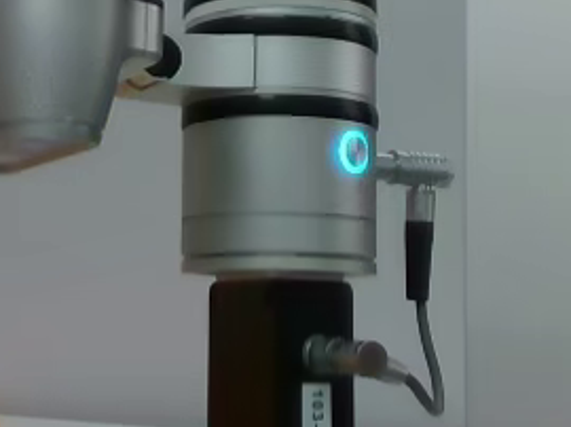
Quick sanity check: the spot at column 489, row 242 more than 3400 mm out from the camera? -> No.
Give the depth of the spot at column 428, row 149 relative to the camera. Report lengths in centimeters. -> I'd say 85.4 cm.
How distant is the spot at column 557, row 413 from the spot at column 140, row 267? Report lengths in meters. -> 1.728 m
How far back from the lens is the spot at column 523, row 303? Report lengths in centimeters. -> Depth: 245.9 cm.
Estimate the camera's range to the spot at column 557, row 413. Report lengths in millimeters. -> About 2478 mm.
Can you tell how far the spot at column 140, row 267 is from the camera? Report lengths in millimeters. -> Around 889 mm.
